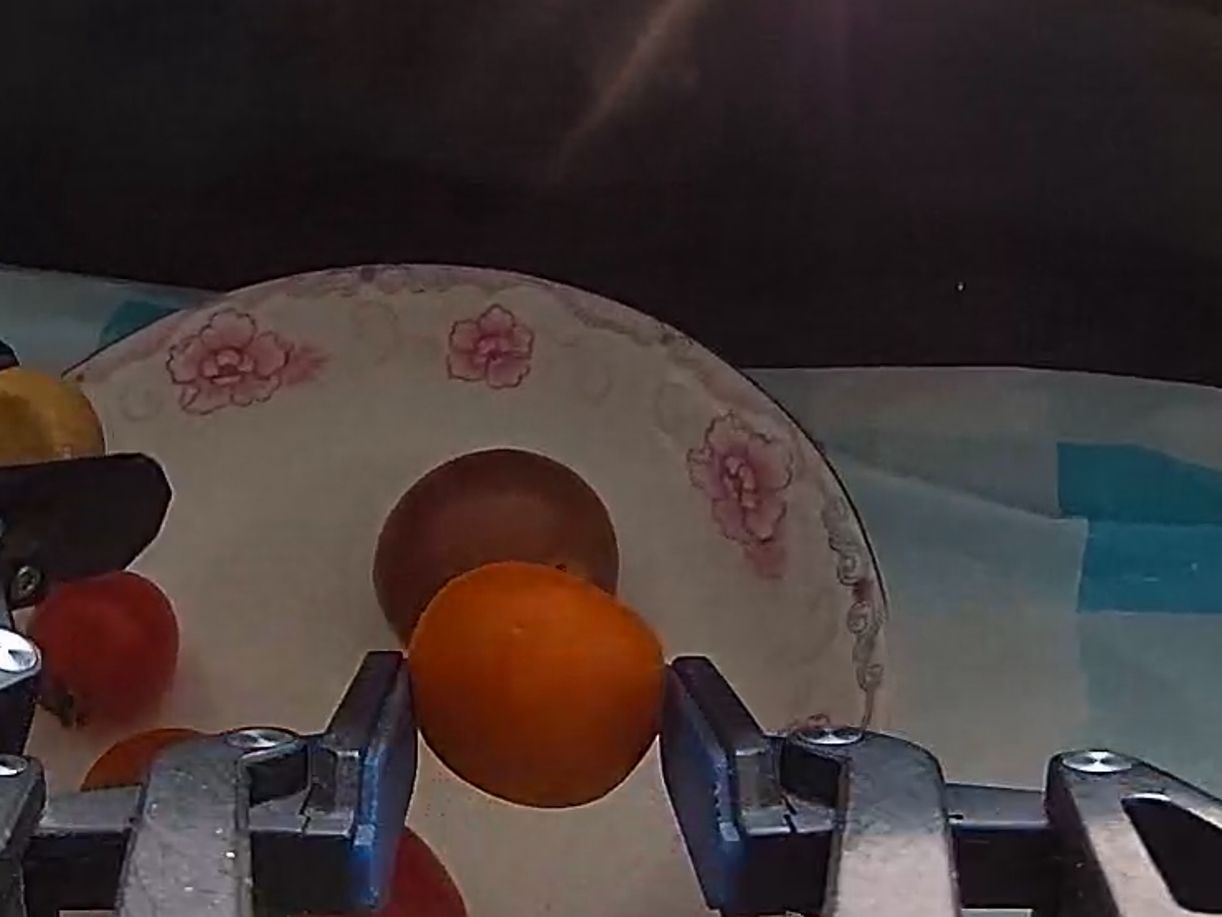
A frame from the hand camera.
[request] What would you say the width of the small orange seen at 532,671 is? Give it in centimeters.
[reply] The small orange seen at 532,671: about 3.0 centimeters.
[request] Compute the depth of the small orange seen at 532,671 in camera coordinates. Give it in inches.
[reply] The depth is 5.2 inches.
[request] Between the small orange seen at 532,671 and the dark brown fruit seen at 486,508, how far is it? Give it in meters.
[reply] Roughly 0.076 meters in a straight line.
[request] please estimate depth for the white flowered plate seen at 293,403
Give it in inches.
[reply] Estimated at 10.3 inches.
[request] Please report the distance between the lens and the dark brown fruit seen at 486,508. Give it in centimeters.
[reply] About 20.6 centimeters.
